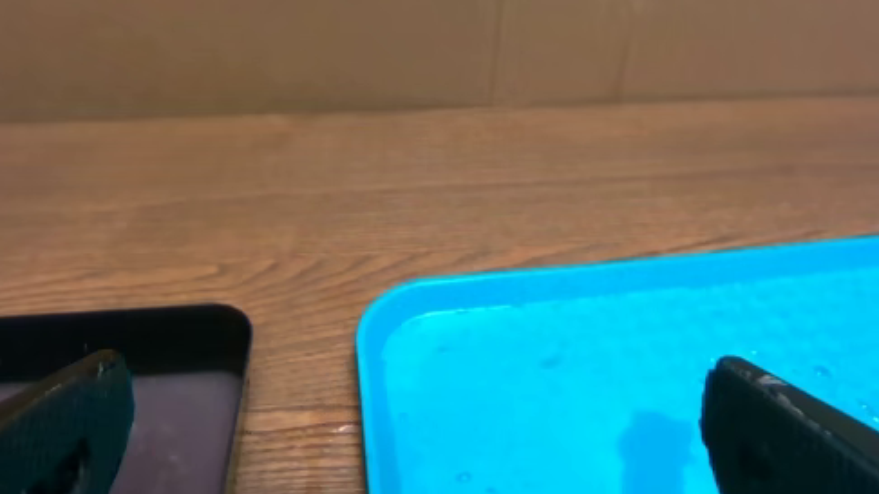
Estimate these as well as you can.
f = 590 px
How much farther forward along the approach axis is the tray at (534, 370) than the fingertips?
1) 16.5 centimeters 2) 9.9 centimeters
1) 16.5 centimeters
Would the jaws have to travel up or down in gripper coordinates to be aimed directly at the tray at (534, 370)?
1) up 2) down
2) down
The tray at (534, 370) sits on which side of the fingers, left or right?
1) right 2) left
1) right
